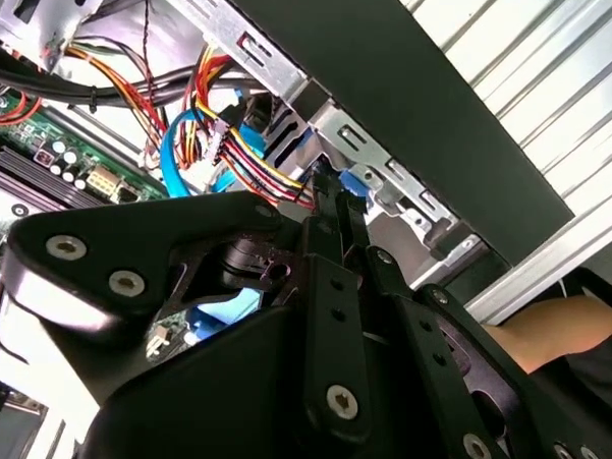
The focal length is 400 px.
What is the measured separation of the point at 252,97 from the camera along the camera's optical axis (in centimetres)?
27.9

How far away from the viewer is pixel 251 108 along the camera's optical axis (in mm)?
272

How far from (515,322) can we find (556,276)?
0.252 ft

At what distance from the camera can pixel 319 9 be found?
12.5 centimetres

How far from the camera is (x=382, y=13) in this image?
12.8 centimetres

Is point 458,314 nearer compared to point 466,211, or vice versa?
point 458,314

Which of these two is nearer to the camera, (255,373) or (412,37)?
(255,373)

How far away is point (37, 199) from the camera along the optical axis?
0.30 metres

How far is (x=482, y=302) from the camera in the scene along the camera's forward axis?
457mm

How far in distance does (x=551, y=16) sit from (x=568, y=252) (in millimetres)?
246

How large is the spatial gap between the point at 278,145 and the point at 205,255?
0.14 meters

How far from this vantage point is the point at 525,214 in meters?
0.17

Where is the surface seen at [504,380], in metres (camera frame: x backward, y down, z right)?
(-0.094, 0.036, 0.047)

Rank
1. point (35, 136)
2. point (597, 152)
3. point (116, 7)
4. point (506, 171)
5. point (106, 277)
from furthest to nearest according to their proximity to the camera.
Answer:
point (597, 152), point (35, 136), point (116, 7), point (506, 171), point (106, 277)

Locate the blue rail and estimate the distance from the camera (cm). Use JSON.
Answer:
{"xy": [362, 183], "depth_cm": 17.7}

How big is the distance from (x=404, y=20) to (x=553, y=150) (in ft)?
0.99

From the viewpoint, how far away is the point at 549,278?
44.9cm

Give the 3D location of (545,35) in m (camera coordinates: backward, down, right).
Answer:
(-0.306, -0.150, 0.184)
